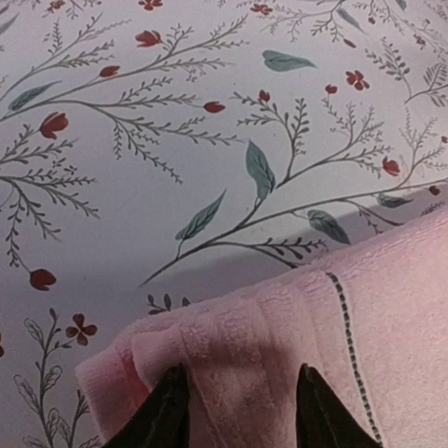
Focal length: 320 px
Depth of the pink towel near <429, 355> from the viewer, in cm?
10.8 cm
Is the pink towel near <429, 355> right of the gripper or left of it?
right
